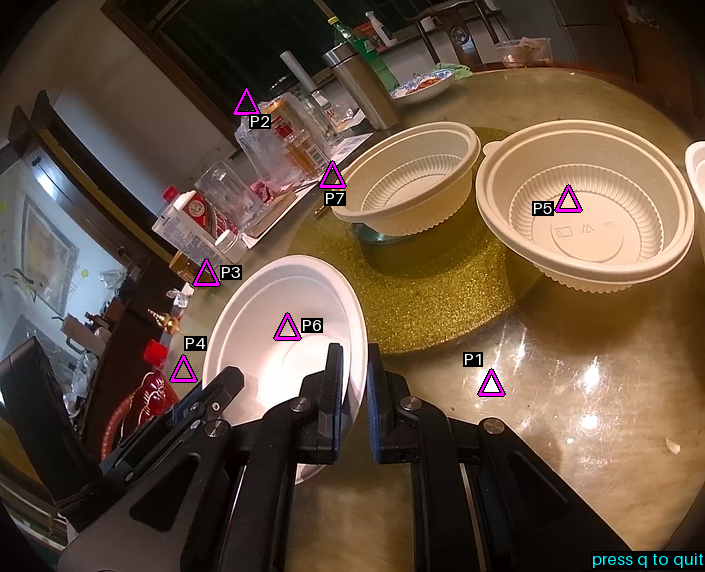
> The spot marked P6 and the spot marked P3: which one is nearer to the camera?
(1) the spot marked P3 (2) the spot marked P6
(2)
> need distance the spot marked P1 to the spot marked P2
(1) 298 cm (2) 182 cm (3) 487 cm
(2)
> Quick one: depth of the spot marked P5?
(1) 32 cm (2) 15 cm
(2)
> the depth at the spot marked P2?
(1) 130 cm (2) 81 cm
(1)
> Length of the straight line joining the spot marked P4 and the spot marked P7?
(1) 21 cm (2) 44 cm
(2)
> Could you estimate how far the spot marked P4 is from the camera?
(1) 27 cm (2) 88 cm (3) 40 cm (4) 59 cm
(3)
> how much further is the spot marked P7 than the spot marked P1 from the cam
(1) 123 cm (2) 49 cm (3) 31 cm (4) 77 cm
(3)
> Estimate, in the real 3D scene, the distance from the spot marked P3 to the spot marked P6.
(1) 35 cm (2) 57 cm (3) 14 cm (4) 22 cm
(1)
